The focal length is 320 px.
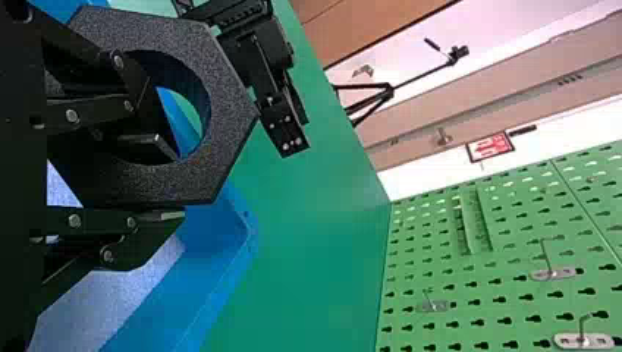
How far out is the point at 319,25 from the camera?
6.678 feet

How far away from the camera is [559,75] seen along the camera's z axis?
1.36m

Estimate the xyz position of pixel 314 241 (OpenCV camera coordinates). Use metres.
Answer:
(0.004, 0.123, 0.622)

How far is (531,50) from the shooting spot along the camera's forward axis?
5.466ft

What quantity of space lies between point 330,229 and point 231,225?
397 mm

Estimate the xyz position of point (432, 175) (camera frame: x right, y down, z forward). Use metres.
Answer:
(0.479, -0.014, 1.270)

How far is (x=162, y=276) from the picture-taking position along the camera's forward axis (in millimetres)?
320

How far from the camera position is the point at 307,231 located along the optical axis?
61.4 cm

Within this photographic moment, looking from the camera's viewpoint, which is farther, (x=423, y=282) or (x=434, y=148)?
(x=434, y=148)

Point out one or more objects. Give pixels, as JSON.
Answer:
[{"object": "nut", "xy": [229, 116]}]

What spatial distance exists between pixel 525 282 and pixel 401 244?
12.86 inches

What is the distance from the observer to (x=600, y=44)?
1.38 m

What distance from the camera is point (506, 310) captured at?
59.9cm

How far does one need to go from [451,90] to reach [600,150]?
109.0 cm

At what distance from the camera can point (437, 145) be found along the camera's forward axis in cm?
143.2

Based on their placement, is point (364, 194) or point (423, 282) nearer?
point (423, 282)

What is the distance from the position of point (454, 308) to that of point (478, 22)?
72.40 inches
